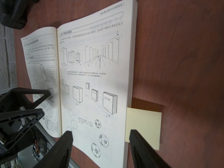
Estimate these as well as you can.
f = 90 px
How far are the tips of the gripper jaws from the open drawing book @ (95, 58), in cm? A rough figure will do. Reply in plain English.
The gap from the gripper tips to the open drawing book @ (95, 58) is around 12 cm.
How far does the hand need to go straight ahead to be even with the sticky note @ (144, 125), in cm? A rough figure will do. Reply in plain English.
Looking down the gripper's axis, the fingertips are behind the sticky note @ (144, 125) by 3 cm.
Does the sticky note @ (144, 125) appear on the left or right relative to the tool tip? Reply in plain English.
Compared with the jaws, the sticky note @ (144, 125) is off to the right.
